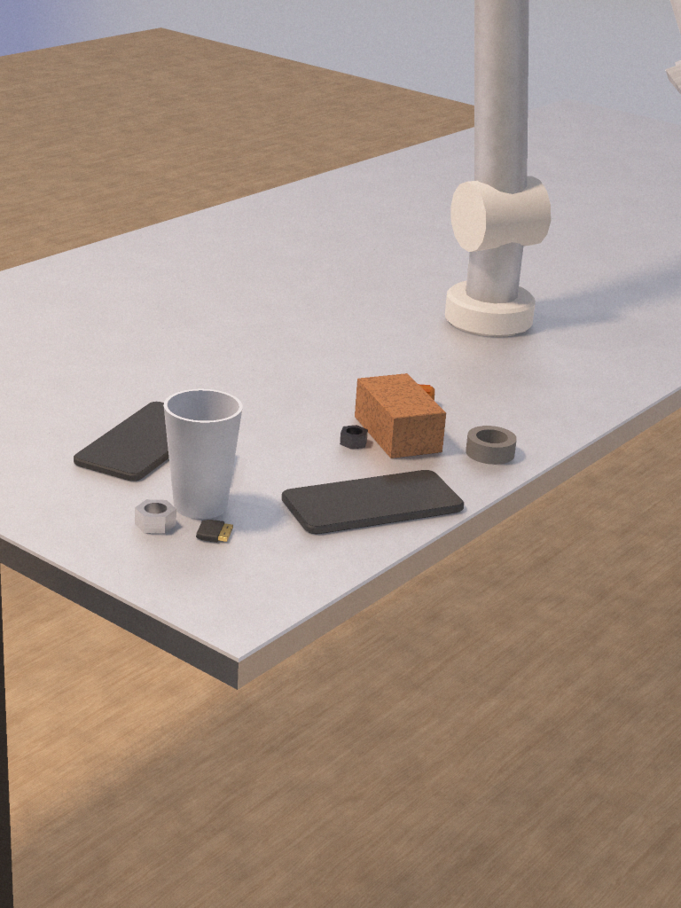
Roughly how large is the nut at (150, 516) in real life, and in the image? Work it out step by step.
Physical size ≈ 3.6 cm
Endpoints: (135, 516), (176, 516)
Size in pixels = 176 − 135 = 41 px
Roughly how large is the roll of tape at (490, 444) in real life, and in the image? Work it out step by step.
Physical size ≈ 4.9 cm
Endpoints: (466, 441), (515, 448)
Size in pixels = √((515 − 466)² + (448 − 441)²) = 49 px
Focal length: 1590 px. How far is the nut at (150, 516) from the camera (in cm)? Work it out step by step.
Distance from the camera = focal length × physical size ÷ size in pixels = 1590 × 3.6 ÷ 41 = 139.6 cm
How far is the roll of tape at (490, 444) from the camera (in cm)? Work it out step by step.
Distance from the camera = focal length × physical size ÷ size in pixels = 1590 × 4.9 ÷ 49 = 159.0 cm
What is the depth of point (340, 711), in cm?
277.6
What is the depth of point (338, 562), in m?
1.398
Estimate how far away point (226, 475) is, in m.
1.441
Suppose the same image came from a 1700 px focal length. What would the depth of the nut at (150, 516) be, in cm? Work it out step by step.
Distance from the camera = focal length × physical size ÷ size in pixels = 1700 × 3.6 ÷ 41 = 149.3 cm
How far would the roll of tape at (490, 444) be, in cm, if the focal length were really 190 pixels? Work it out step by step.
Distance from the camera = focal length × physical size ÷ size in pixels = 190 × 4.9 ÷ 49 = 19.0 cm
